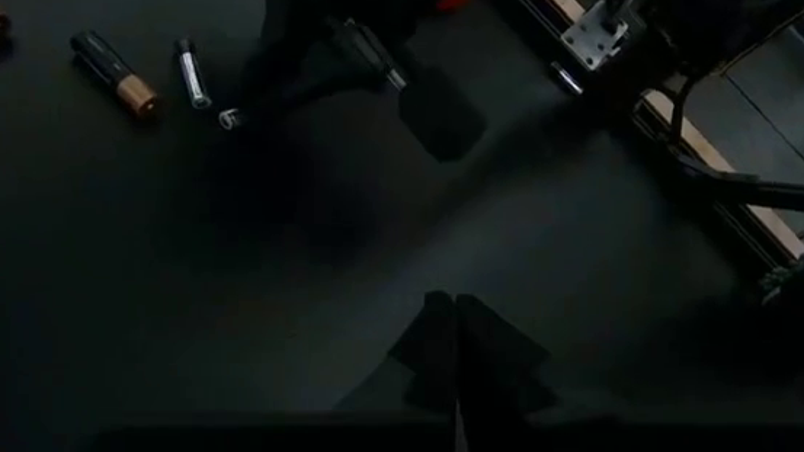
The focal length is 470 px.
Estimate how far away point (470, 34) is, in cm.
44.2
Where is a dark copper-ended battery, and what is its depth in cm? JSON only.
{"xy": [96, 54], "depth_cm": 22.9}
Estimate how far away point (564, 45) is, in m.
0.49
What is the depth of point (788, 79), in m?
3.99
